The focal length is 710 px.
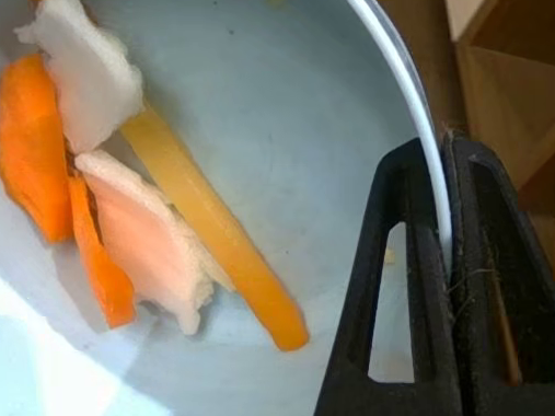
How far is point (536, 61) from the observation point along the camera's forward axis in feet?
2.147

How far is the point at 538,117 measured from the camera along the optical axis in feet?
2.053

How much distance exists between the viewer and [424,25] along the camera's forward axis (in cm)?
91.4

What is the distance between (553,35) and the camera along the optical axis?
62.2cm
